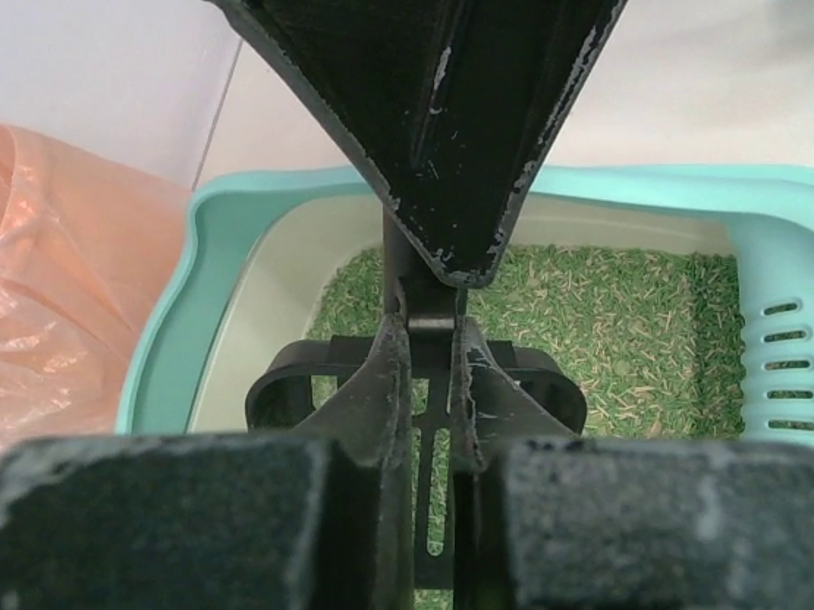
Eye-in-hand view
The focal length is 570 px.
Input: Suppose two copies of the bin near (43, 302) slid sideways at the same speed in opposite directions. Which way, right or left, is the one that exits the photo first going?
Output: left
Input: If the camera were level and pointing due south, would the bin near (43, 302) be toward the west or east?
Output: east
